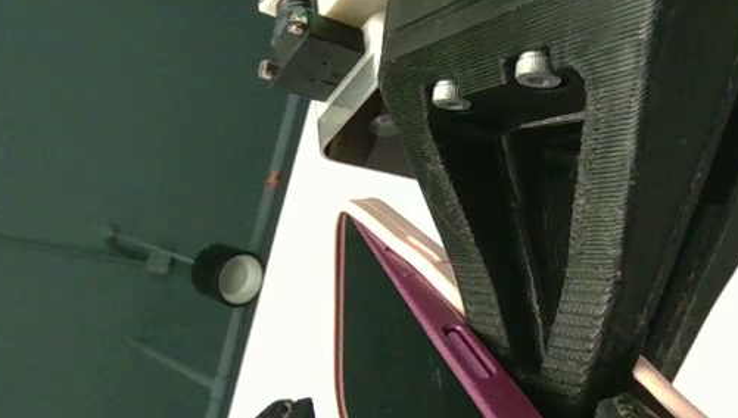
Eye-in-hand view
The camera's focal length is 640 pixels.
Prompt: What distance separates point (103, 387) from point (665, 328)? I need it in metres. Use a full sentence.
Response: The distance separating point (103, 387) and point (665, 328) is roughly 2.77 meters.

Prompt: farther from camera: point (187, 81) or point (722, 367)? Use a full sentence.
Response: In terms of distance to the camera, between point (187, 81) and point (722, 367) the larger belongs to point (187, 81).

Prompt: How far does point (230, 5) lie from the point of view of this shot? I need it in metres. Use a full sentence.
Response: The image puts point (230, 5) at a depth of 2.72 meters.

